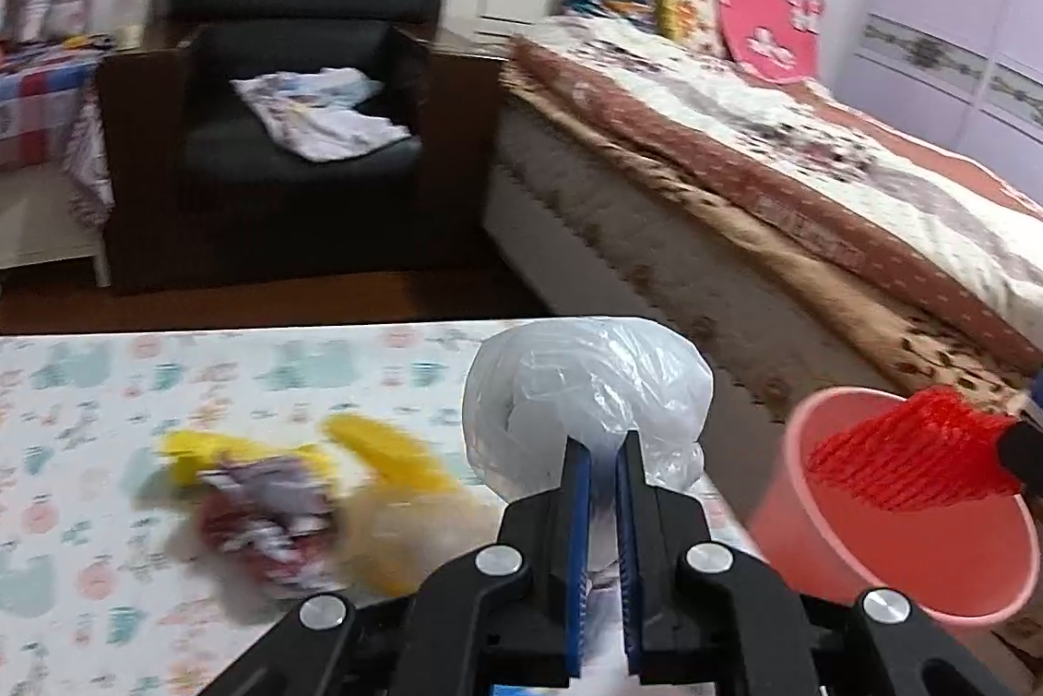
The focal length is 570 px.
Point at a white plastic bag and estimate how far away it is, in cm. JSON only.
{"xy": [543, 383], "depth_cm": 12.1}
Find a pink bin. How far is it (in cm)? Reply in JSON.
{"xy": [968, 558], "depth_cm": 36.0}
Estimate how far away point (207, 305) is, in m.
1.036
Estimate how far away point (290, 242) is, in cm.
109.5
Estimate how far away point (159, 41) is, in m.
0.822
